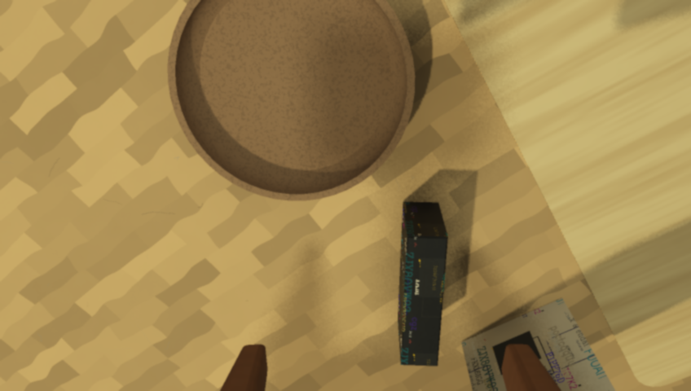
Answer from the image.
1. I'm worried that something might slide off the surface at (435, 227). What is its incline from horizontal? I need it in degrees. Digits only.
90
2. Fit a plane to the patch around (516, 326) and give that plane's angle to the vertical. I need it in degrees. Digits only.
0
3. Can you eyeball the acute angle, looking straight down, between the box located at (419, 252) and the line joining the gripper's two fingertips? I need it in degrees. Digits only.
90
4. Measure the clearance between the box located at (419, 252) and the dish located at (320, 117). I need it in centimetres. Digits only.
2.8
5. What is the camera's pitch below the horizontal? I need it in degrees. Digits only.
68
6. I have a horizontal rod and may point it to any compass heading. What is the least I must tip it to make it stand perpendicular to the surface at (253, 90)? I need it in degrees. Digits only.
90
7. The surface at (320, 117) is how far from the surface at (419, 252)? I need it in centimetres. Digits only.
8.1
